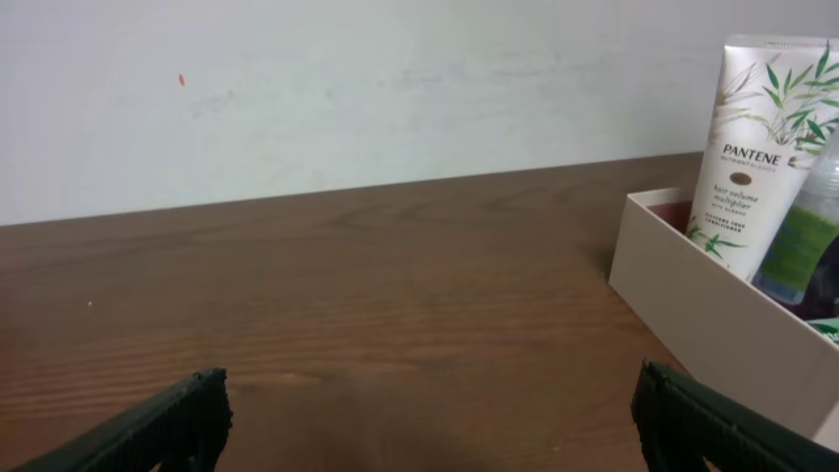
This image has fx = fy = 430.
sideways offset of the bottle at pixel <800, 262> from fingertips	283mm to the right.
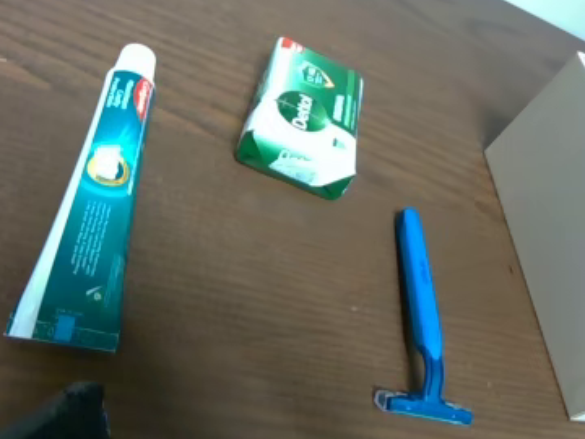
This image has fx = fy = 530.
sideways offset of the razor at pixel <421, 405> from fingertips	30mm to the right.
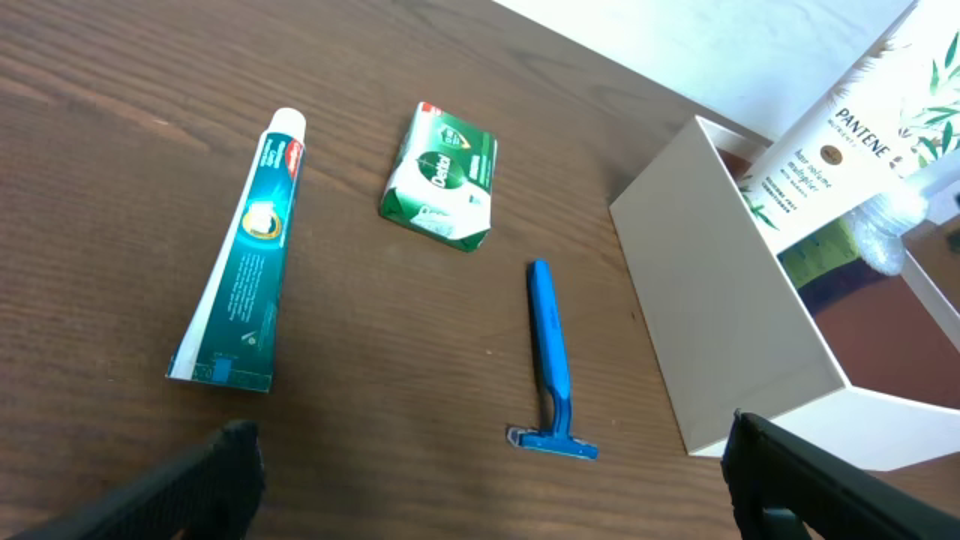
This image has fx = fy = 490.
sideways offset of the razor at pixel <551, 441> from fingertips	30mm to the right.
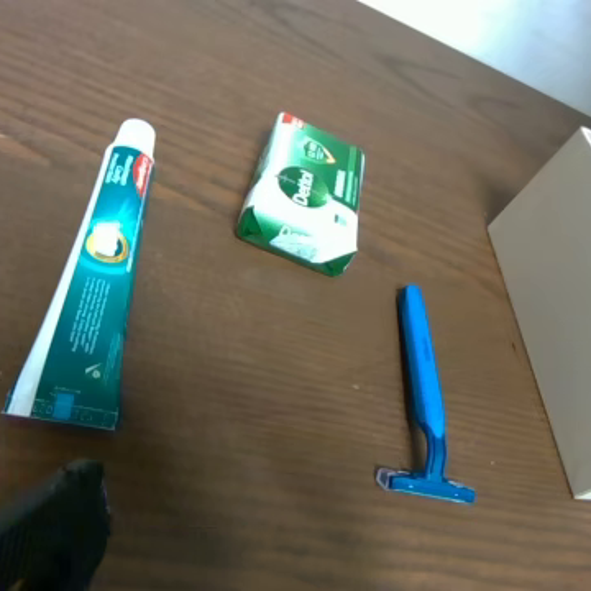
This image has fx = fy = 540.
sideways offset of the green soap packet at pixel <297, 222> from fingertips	25mm to the left.
